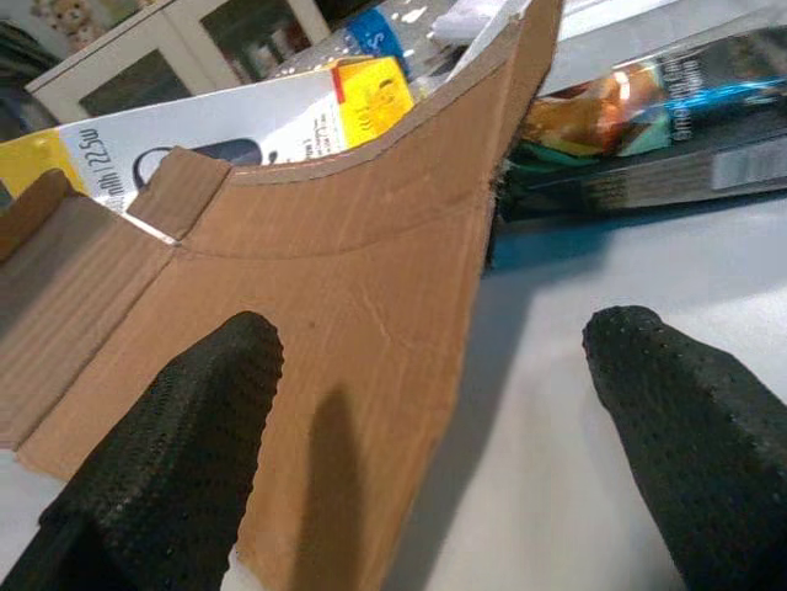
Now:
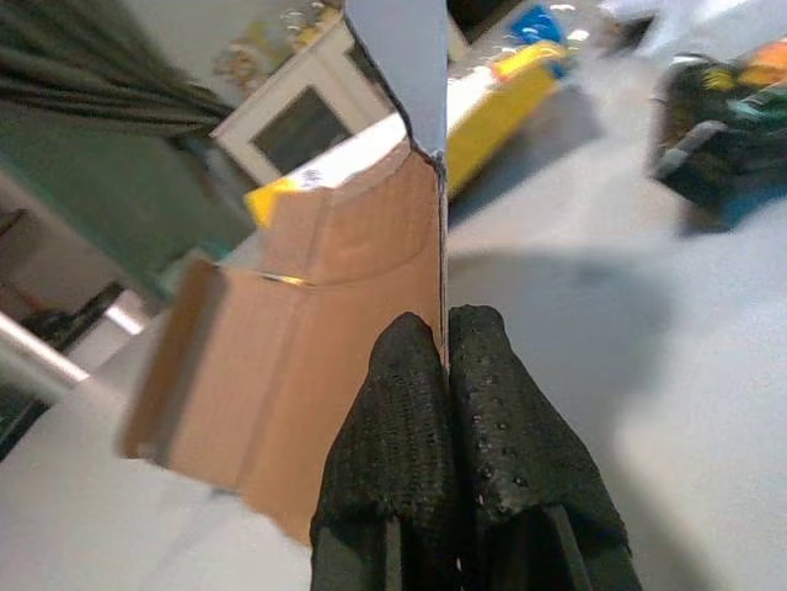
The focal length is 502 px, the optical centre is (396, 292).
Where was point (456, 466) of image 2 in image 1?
on the gripper
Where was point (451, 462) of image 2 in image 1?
on the gripper
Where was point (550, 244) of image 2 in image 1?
hidden
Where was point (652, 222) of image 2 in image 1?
hidden
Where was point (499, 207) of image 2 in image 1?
hidden
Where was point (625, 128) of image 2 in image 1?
hidden
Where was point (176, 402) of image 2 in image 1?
out of view
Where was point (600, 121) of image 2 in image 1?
hidden
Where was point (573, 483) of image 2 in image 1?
on the gripper
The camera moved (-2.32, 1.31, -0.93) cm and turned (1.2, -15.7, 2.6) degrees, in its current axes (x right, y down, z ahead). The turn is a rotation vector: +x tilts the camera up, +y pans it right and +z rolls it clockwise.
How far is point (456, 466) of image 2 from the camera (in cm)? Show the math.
Match in image 1: it moves with the camera, so can't triangulate
Estimated depth ≈ 6.2 cm
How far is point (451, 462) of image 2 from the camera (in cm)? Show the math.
Match in image 1: it moves with the camera, so can't triangulate
Estimated depth ≈ 6.2 cm
